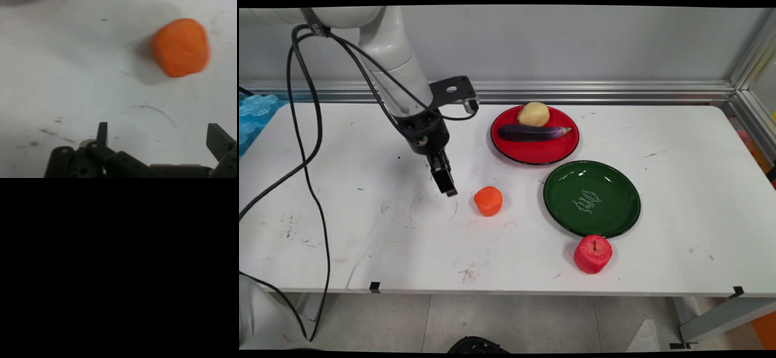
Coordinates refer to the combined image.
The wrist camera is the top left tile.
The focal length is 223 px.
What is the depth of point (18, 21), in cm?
27.7
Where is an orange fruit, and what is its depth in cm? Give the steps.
Position in the image: (181, 46)
Opposite edges: (173, 21), (188, 75)
Size in pixels = √((188 - 173)² + (75 - 21)²) = 56 px
True size ≈ 6.1 cm
Distance = focal length · true size / size in pixels = 223 · 6.1 / 56 = 24.3 cm
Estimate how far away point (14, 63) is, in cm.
28.6
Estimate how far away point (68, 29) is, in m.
0.281
